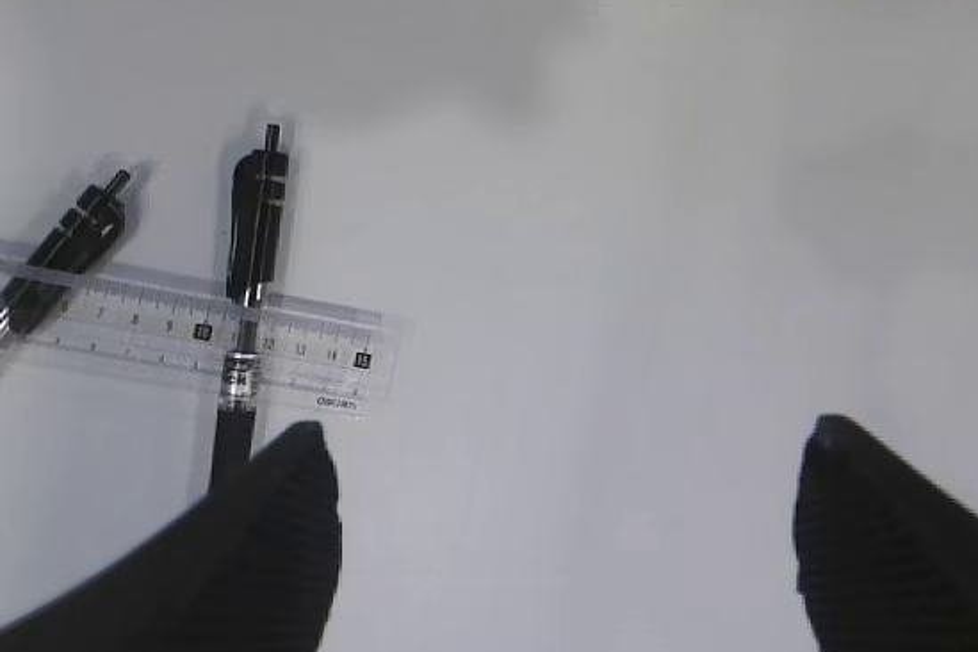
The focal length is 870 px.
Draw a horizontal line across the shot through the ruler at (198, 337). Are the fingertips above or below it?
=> below
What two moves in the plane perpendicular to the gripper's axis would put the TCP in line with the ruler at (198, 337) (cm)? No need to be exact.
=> left by 11 cm; down by 7 cm
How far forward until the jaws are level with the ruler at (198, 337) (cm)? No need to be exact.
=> 15 cm
